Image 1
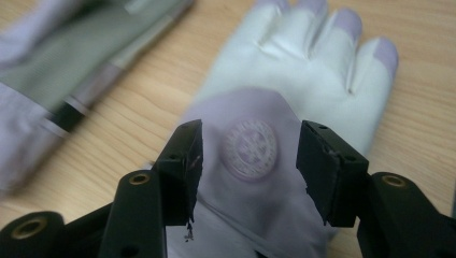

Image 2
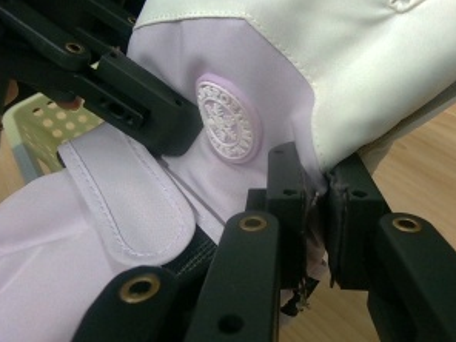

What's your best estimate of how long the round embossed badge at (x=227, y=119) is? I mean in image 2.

~3.0 centimetres

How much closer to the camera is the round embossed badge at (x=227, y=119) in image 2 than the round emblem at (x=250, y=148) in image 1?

3.2 centimetres

